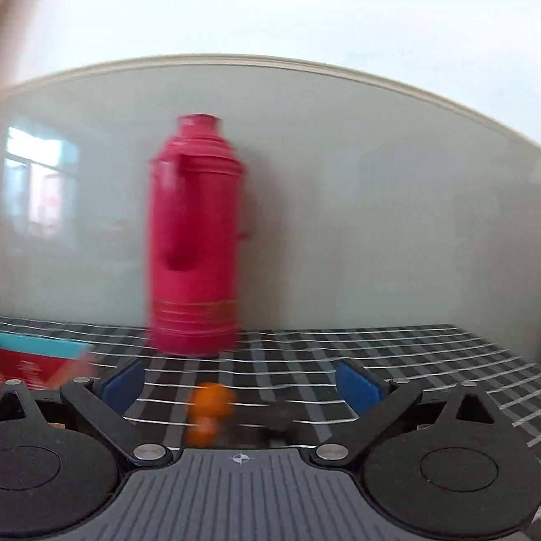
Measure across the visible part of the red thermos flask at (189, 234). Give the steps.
Real size ≈ 12.7 cm
Endpoints: (149, 233), (238, 236)
Size in the image = √((238 - 149)² + (236 - 233)²) = 89 px
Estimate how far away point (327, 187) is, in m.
0.550
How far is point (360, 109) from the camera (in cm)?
53.0
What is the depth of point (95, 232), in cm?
53.7
